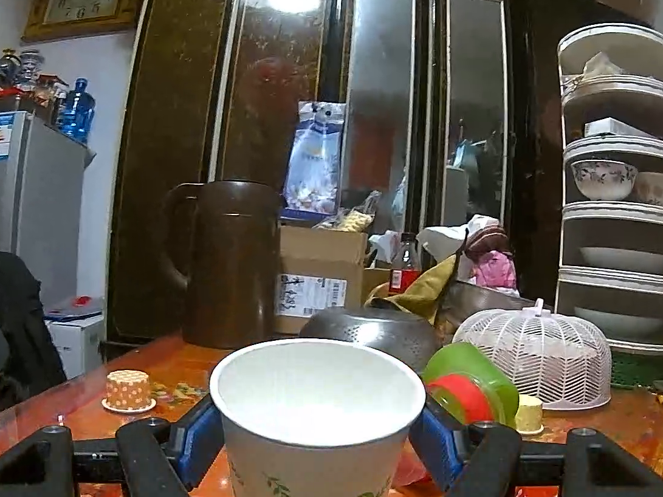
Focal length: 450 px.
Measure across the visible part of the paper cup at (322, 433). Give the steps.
Real span ≈ 4.6 cm
Edge pixels: (224, 433), (406, 433)
Span in pixels = 406 − 224 = 182 px
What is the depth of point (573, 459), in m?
0.076
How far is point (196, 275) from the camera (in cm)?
66.8
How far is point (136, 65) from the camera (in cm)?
120.8
